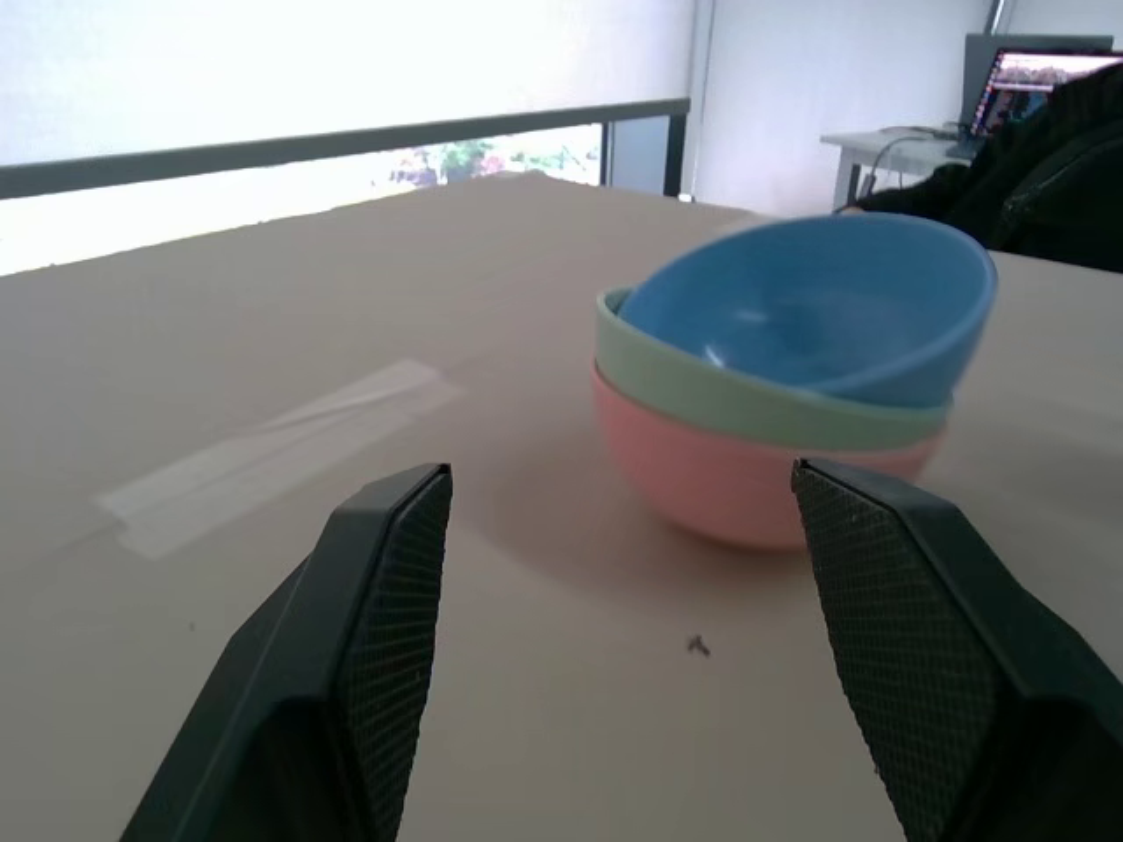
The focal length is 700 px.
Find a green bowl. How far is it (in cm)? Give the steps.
Position in the image: (664, 378)
Edges: (597, 333), (903, 445)
Size in pixels = √((903 − 597)² + (445 − 333)²) = 326 px
True size ≈ 11.4 cm
Distance = focal length × true size / size in pixels = 700 × 11.4 / 326 = 24.5 cm
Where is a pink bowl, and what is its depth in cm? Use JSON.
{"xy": [664, 448], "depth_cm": 24.5}
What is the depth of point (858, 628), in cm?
8.3
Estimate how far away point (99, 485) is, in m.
0.318
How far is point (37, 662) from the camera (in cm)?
22.6
